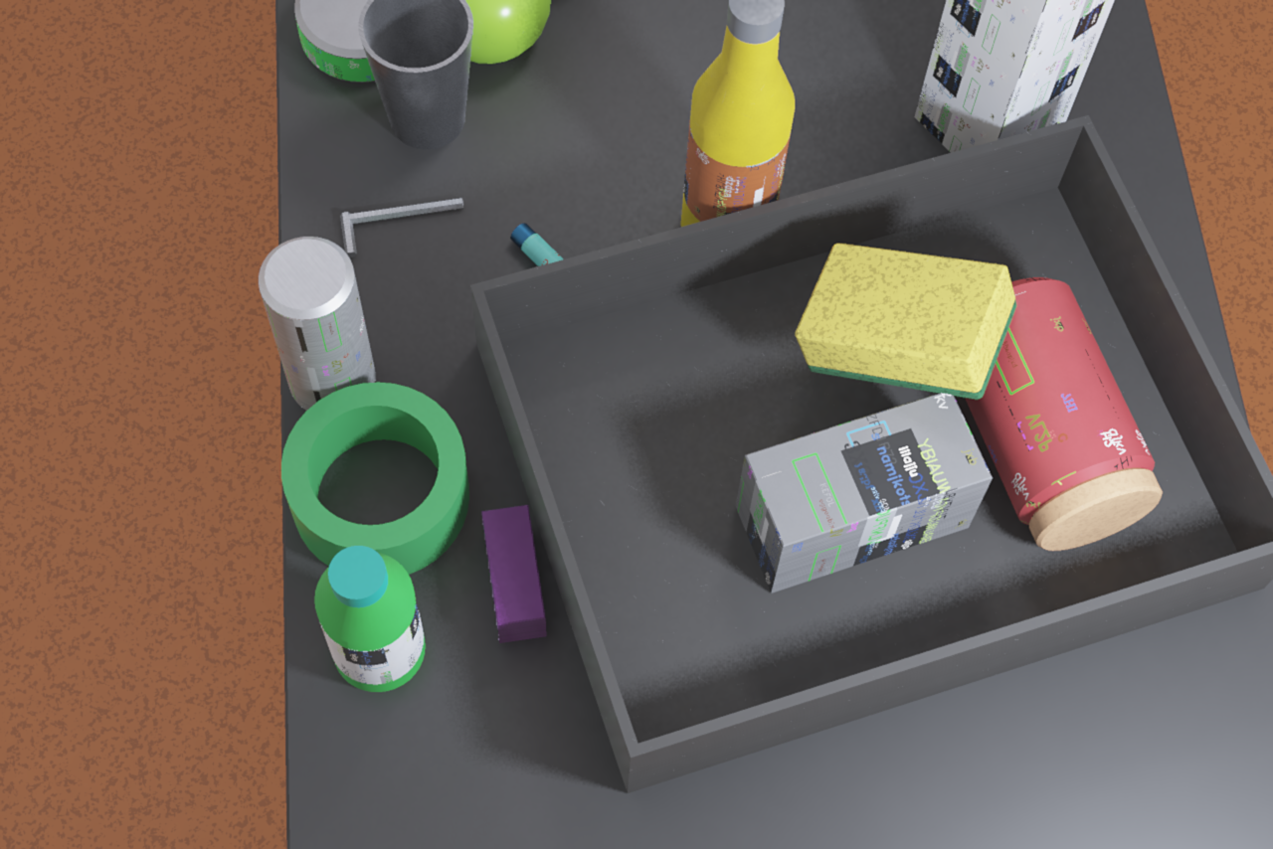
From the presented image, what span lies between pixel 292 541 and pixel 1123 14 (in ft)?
2.19

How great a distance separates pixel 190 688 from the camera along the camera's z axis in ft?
6.62

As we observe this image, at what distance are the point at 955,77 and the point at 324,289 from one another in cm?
42.7

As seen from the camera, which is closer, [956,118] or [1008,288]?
[1008,288]

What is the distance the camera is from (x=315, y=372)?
3.720ft

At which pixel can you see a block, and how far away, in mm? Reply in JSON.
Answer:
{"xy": [514, 574], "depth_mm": 1119}

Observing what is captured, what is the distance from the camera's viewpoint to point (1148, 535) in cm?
117.1

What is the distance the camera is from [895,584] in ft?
3.79

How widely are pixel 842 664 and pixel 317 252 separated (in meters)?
0.38

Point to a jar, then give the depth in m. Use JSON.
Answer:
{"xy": [1062, 425], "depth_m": 1.110}

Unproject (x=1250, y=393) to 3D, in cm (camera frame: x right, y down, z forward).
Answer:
(69.2, -3.5, 219.7)

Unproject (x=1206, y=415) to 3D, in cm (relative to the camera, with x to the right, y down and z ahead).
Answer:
(33.9, -0.6, 115.7)

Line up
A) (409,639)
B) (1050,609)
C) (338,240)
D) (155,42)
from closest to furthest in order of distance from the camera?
(409,639)
(1050,609)
(338,240)
(155,42)

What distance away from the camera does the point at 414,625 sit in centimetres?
107.2

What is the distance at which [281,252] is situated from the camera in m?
1.09

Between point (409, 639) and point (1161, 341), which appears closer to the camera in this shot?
point (409, 639)

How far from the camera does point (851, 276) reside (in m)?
1.14

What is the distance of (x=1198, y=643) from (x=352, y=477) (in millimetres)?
512

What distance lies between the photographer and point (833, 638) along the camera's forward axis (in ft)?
3.73
